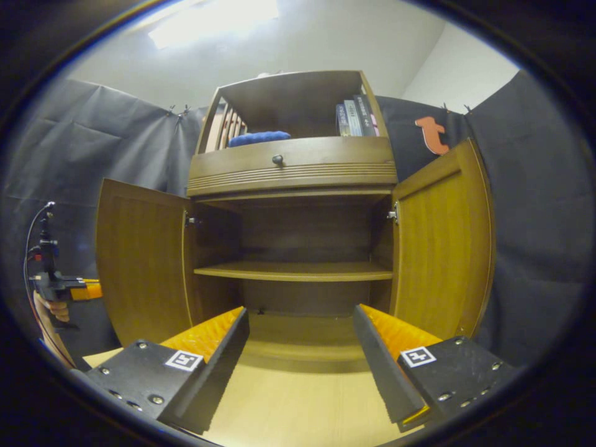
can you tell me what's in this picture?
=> a wide-angle view of a wooden cabinet with its two doors open and books on its top shelf, with gripper jaws in front and dark curtains around it.
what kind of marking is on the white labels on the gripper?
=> they have black and white square marker patterns on them.
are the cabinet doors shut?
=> no, both doors are swung open.
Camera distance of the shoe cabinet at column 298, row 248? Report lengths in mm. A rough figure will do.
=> 847 mm.
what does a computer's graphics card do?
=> it processes and renders the images that get shown on the screen.
